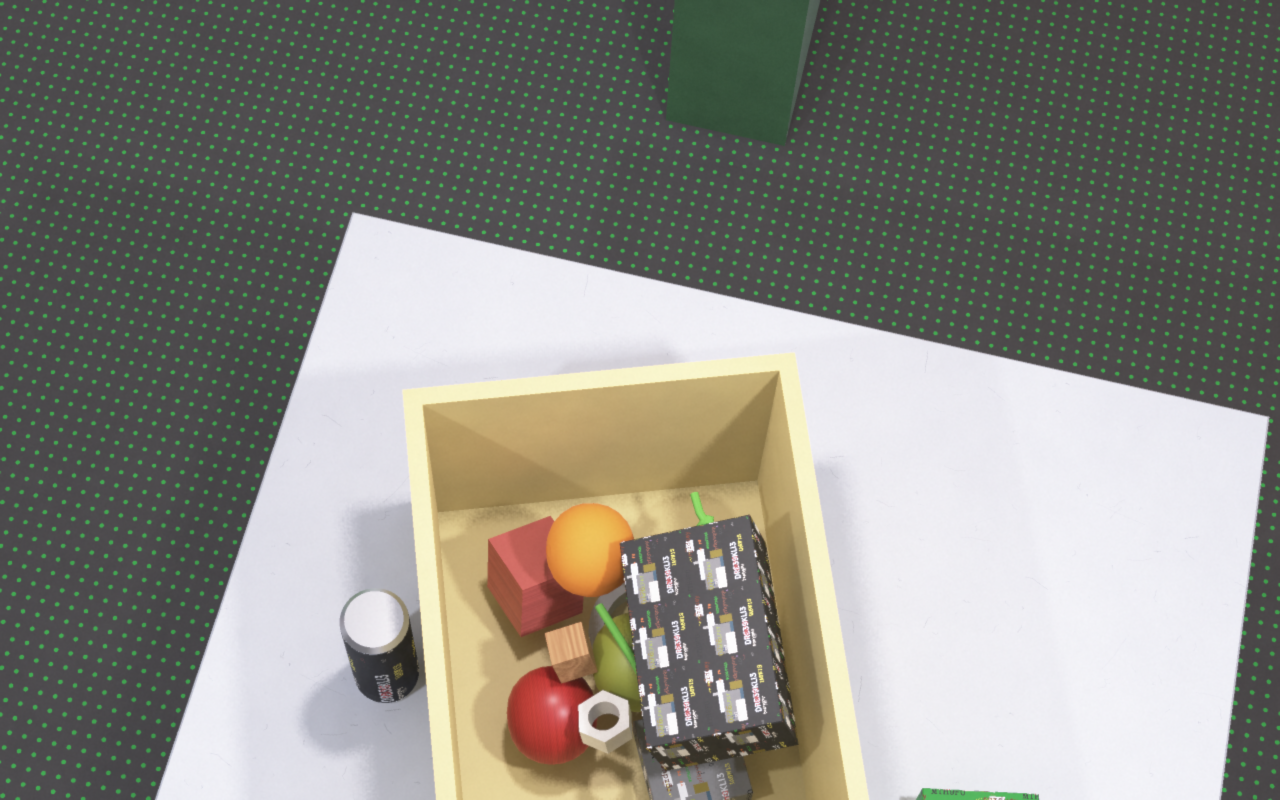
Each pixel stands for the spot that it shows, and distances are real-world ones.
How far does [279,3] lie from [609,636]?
1449 millimetres

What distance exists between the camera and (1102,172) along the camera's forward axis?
2.83 m

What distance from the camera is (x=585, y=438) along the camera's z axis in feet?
5.77

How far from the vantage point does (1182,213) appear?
2.81 meters

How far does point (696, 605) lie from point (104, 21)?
1.59m

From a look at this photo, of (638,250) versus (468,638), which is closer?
(468,638)

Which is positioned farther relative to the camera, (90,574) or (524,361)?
(90,574)

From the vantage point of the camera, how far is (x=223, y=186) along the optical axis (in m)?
2.79

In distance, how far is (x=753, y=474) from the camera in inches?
73.55

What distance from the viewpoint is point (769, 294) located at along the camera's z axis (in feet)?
9.01

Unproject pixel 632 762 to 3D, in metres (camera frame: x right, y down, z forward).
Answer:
(-0.006, 0.291, 1.775)

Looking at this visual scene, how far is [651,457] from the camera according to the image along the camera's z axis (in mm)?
1809

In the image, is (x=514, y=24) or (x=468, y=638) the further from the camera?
(x=514, y=24)

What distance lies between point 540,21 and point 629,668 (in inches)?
54.96

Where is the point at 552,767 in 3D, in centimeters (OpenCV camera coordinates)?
(-7.0, 29.4, 177.1)

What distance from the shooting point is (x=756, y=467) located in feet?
6.09

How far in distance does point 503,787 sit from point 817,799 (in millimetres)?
253
